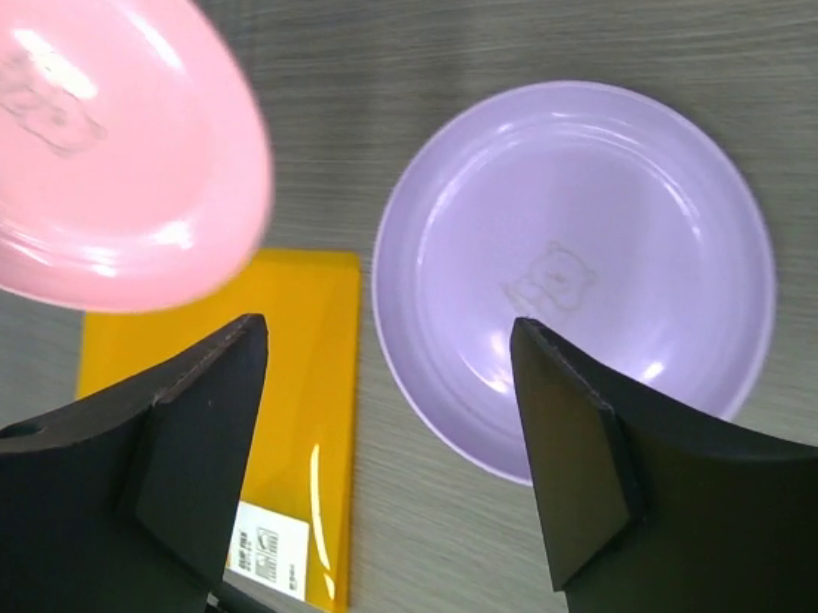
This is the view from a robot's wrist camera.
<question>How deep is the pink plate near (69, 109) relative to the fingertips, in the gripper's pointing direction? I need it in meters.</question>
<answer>approximately 0.116 m</answer>
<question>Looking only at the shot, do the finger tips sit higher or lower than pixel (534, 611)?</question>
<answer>higher</answer>
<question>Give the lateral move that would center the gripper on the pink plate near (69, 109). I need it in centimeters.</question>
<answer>left: 13.3 cm</answer>
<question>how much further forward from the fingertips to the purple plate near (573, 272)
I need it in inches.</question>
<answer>approximately 3.9 in</answer>
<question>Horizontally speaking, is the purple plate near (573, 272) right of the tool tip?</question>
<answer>yes</answer>
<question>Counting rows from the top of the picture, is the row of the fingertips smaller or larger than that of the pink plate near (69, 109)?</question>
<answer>larger</answer>
